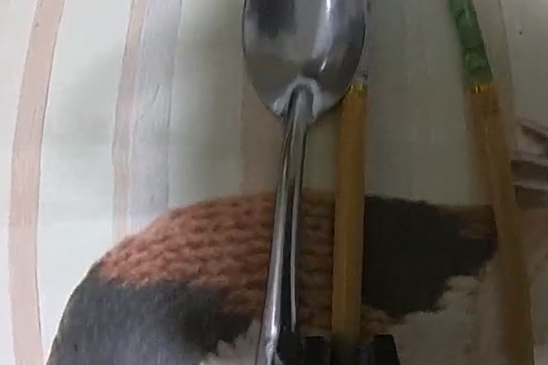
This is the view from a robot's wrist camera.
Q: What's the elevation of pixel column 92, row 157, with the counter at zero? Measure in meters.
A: 0.000
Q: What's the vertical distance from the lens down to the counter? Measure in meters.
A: 0.130
